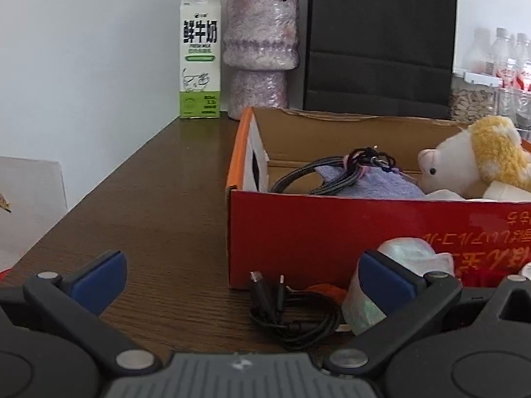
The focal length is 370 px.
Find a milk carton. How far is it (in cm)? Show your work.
Pixel: (201, 7)
Opposite edges: (180, 53), (220, 53)
Size in the image = 220 - 180 = 40 px
Physical size ≈ 6.9 cm
Depth = focal length × physical size / size in the image = 370 × 6.9 / 40 = 63.8 cm
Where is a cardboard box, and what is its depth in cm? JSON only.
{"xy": [309, 240], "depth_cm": 20.4}
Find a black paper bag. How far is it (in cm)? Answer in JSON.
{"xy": [383, 9], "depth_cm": 53.7}
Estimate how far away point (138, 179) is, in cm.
39.2
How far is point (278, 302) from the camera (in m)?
0.197
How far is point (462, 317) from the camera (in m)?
0.080
